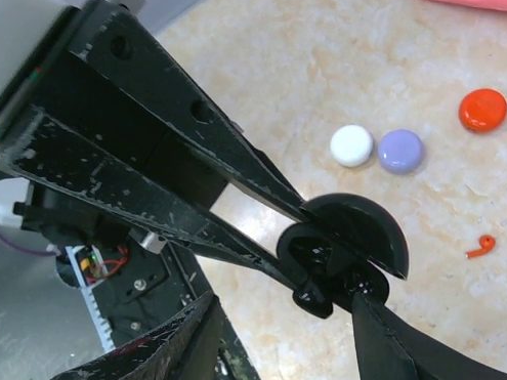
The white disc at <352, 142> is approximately 0.048 m in width.
